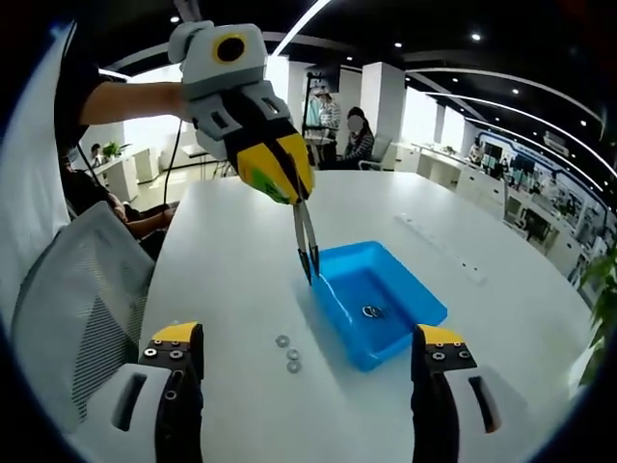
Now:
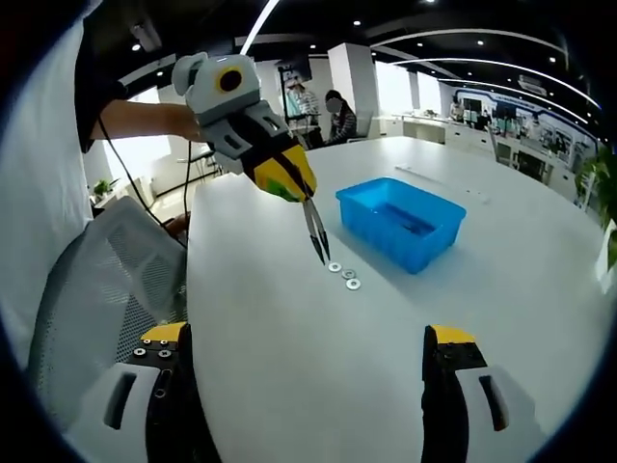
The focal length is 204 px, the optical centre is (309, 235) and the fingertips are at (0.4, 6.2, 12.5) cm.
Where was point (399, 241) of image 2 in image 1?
[356, 339]
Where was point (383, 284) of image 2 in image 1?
[325, 375]
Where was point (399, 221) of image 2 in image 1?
[370, 299]
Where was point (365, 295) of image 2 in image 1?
[302, 382]
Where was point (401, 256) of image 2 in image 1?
[355, 351]
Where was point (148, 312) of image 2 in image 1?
[111, 325]
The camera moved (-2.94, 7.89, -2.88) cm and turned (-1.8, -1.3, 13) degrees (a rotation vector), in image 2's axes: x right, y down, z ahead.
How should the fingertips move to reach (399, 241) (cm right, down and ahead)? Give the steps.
In image 1: (356, 339)
Lens distortion: too large to triangulate
Depth ≈ 21.7 cm
Right of the camera ≈ 10.2 cm
Down from the camera ≈ 0.7 cm
Offset = (right, down, depth) − fingertips = (10.2, 0.7, 21.7) − (0.4, 6.2, 12.5) = (9.8, -5.5, 9.2) cm
If I closed now, would that point be between the fingertips? no
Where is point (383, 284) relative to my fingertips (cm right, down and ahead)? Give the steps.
In image 1: (325, 375)
Lens distortion: too large to triangulate
Depth ≈ 21.2 cm
Right of the camera ≈ 8.2 cm
Down from the camera ≈ 5.4 cm
Offset = (right, down, depth) − fingertips = (8.2, 5.4, 21.2) − (0.4, 6.2, 12.5) = (7.8, -0.8, 8.7) cm
If I closed now, would that point be between the fingertips? no
